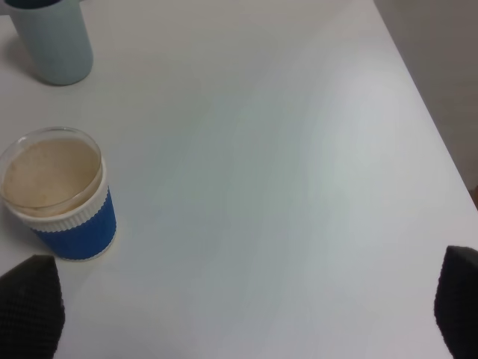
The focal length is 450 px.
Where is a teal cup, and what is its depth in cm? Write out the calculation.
Pixel: (50, 28)
Edge pixels: (24, 45), (85, 29)
Apparent size = √((85 − 24)² + (45 − 29)²) = 63 px
Actual size ≈ 6.2 cm
Depth = focal length × actual size / apparent size = 450 × 6.2 / 63 = 44.3 cm
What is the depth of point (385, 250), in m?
0.40
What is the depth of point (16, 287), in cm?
9.7
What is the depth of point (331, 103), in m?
0.52
